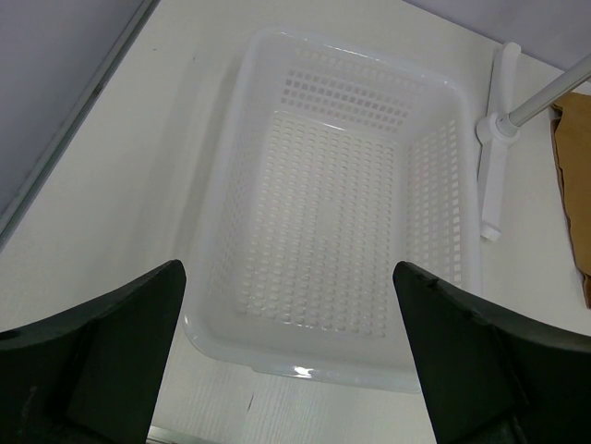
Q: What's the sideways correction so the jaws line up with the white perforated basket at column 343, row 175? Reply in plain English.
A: In the left-right direction, the white perforated basket is displaced from the claw by 61 millimeters to the right.
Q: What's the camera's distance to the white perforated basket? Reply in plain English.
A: From where the picture was taken, the white perforated basket is about 463 millimeters away.
